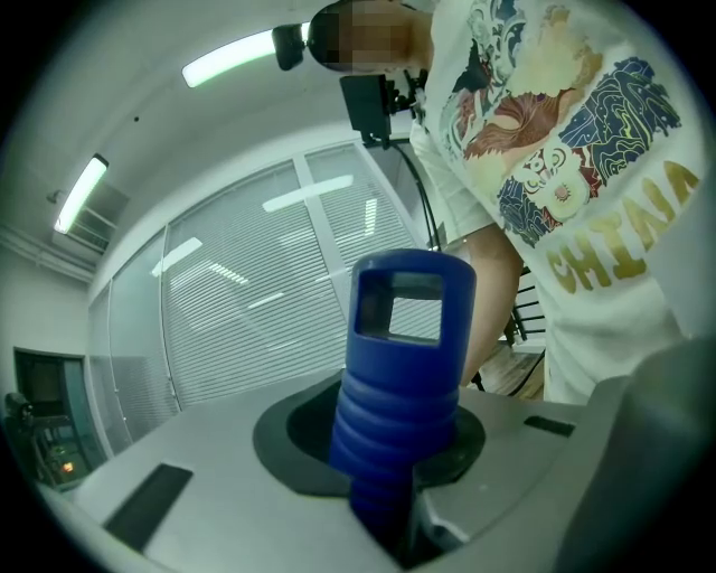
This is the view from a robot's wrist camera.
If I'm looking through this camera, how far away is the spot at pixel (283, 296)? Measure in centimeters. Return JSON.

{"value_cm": 87.0}

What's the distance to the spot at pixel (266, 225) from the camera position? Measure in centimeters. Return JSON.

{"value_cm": 99.4}

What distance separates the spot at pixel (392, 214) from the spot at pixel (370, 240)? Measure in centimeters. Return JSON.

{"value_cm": 23.9}

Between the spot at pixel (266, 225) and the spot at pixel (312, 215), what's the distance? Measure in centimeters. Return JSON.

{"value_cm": 31.7}

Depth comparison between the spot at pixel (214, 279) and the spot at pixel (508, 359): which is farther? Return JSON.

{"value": "spot at pixel (508, 359)"}

